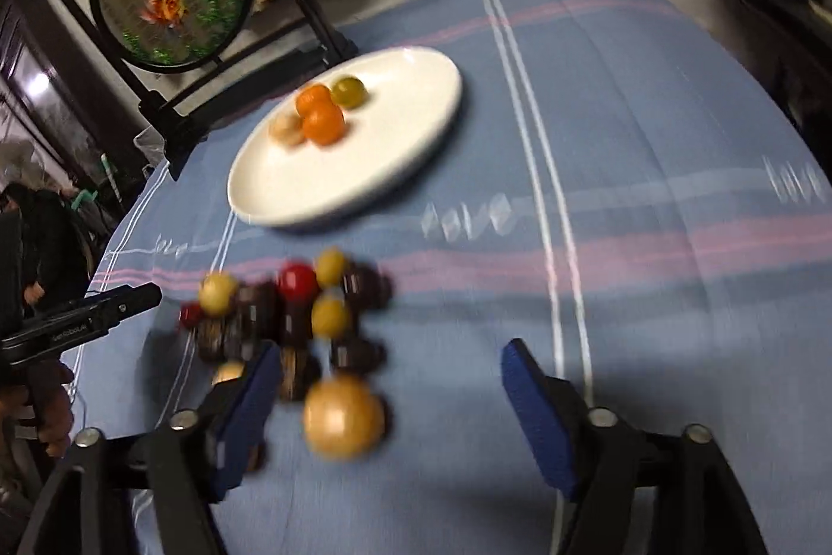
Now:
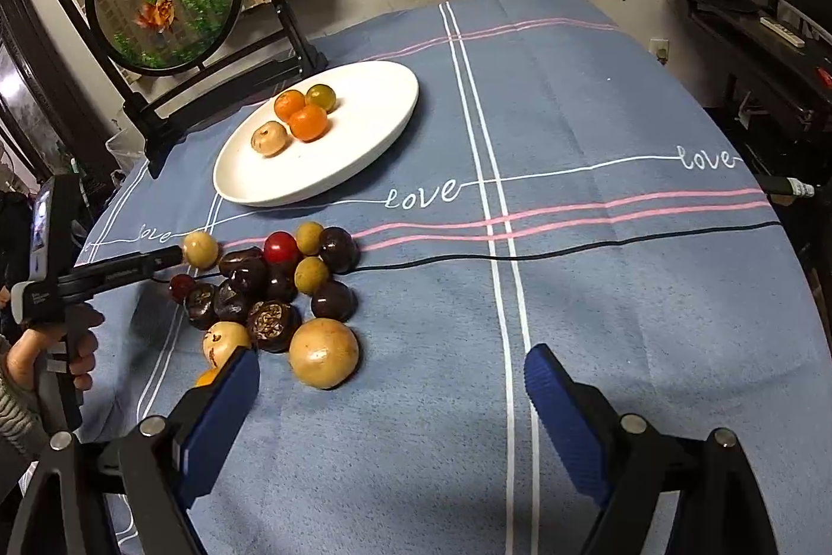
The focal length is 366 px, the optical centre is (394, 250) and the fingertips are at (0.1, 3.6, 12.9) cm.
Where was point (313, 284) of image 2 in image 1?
[333, 327]
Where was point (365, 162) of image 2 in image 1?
[397, 173]
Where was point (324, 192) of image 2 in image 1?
[349, 210]
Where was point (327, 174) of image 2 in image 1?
[352, 188]
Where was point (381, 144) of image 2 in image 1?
[417, 152]
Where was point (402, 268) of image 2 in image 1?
[441, 309]
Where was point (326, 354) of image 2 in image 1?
[345, 427]
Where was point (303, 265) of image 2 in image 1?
[322, 304]
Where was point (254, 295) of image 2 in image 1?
[266, 337]
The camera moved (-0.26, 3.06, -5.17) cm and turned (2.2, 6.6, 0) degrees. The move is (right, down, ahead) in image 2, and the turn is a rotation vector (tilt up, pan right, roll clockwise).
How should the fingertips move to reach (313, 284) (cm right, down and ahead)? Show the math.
In image 1: (333, 327)
Lens distortion: small
Without the rotation = (333, 327) rotated by (-2.2, -6.6, 0) degrees = (288, 344)
Parallax in y = 344 - 284 = 60 px
Pixels from centre = 344 - 250 = 94 px
Depth = (focal length * move down - pixels from centre * move ahead) / parallax = (366 * 3.06 - 94 * (-5.17)) / 60 = (1119.96 - (-485.98)) / 60 = 1605.94 / 60 = 26.8 cm
Right of the camera ≈ -6.1 cm
Down from the camera ≈ 2.5 cm
Offset = (right, down, depth) - fingertips = (-6.1, 2.5, 26.8) - (0.1, 3.6, 12.9) = (-6.2, -1.1, 13.9) cm
Would closing now pinch that exact spot? no
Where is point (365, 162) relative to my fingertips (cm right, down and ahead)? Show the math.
In image 1: (397, 173)
Lens distortion: small
Without the rotation = (397, 173) rotated by (-2.2, -6.6, 0) degrees = (355, 187)
Parallax in y = 187 - 162 = 25 px
Pixels from centre = 187 - 250 = -63 px
Depth = (focal length * move down - pixels from centre * move ahead) / parallax = (366 * 3.06 - (-63) * (-5.17)) / 25 = (1119.96 - 325.71) / 25 = 794.25 / 25 = 31.8 cm
Right of the camera ≈ -2.6 cm
Down from the camera ≈ -7.8 cm
Offset = (right, down, depth) - fingertips = (-2.6, -7.8, 31.8) - (0.1, 3.6, 12.9) = (-2.7, -11.4, 18.9) cm
Would closing now pinch that exact spot? no
